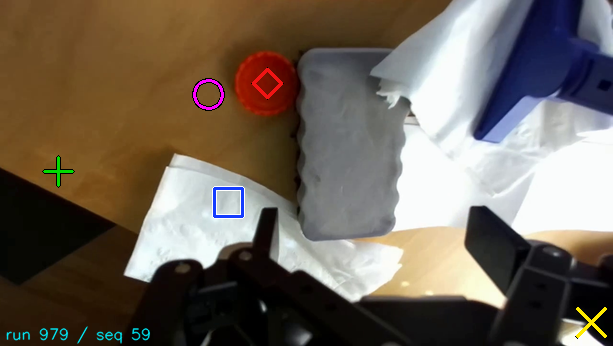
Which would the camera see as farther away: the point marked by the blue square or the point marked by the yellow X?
the point marked by the blue square
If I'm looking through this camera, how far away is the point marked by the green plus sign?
186 millimetres
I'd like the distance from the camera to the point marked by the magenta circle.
179 millimetres
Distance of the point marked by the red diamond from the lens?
176 millimetres
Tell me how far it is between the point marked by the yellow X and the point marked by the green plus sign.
240 millimetres
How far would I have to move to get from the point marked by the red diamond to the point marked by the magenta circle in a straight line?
31 millimetres
